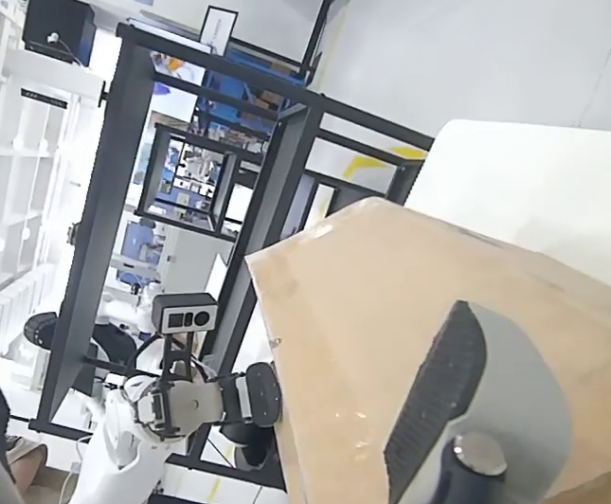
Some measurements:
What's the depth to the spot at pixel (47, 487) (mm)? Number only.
933
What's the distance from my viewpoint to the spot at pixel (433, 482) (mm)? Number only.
72
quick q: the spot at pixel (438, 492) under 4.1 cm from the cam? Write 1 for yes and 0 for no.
0
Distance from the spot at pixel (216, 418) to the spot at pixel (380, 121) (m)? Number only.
0.555
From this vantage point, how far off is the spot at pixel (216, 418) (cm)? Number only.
42.3
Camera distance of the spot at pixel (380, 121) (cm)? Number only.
78.5
